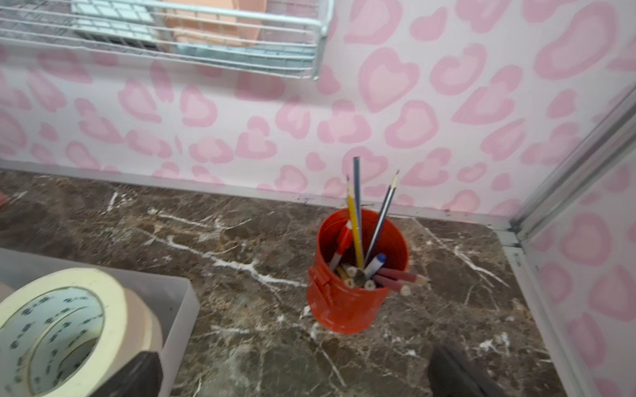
**please estimate depth for pixel <275, 179>
I need it in m. Digits only.**
0.48

**What's the distance from my viewpoint to pixel <358, 233> (m)? Digits only.**
0.28

**What distance separates pixel <281, 276> from the camera (m)? Digits only.**
0.38

**Estimate the distance between the camera and pixel <567, 72>. I need it in m. Digits only.**
0.37

**What's the distance to pixel <571, 206> from the camera position (m)? Digits only.**
0.47

